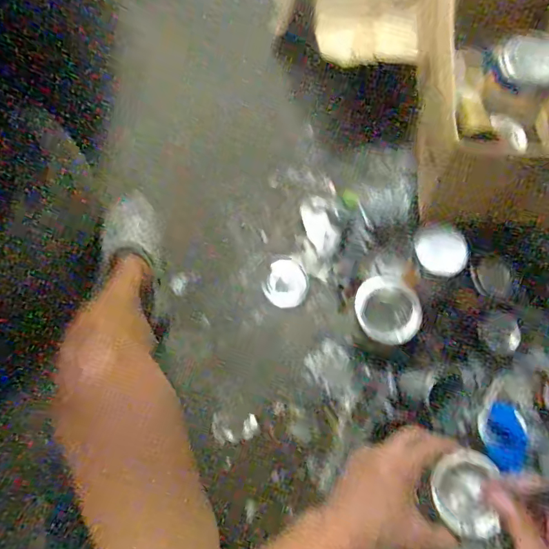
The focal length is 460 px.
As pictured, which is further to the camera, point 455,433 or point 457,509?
point 455,433

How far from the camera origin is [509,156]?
0.782 m

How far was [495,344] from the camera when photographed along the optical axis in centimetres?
79.4

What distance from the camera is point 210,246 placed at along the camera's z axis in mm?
982

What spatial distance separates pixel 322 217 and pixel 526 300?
0.407 metres

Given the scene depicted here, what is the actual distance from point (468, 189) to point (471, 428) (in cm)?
41.7

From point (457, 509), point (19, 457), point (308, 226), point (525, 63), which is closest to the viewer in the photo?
point (19, 457)

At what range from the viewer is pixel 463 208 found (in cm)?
83.1

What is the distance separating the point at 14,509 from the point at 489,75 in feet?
2.974

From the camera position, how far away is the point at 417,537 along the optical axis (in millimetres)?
467

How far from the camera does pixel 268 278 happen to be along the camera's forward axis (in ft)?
3.141

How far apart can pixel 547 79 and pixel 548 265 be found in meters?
0.305

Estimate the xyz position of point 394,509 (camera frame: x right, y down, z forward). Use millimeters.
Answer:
(127, 250, 484)

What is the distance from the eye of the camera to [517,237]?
31.45 inches

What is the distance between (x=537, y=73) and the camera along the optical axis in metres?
0.754

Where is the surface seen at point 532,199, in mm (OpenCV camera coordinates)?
(441, -128, 783)

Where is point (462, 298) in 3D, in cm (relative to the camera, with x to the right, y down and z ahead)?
(34.1, 4.4, 82.9)

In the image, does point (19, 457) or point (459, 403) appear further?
point (459, 403)

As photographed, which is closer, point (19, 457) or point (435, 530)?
point (19, 457)

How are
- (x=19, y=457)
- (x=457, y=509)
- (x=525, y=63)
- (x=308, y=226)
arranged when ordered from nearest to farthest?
(x=19, y=457) < (x=457, y=509) < (x=525, y=63) < (x=308, y=226)

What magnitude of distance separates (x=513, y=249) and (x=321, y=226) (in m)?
0.357

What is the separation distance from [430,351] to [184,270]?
20.13 inches

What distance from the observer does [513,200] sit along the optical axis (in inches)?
31.26
